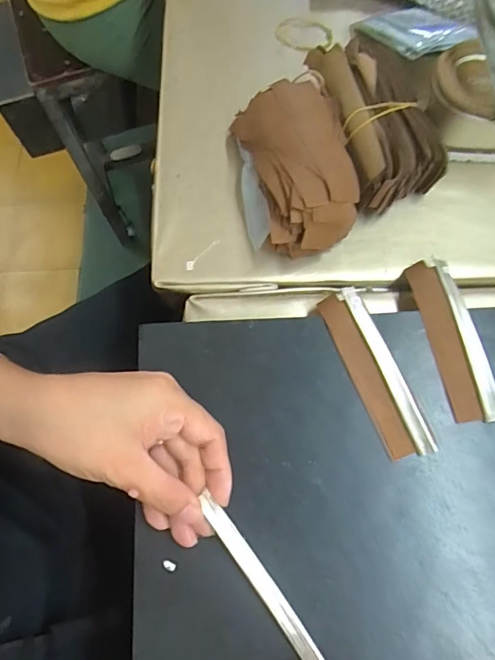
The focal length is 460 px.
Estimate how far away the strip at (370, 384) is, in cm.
30.9
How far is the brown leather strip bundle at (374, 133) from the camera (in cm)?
36.6
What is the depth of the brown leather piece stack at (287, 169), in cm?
35.3
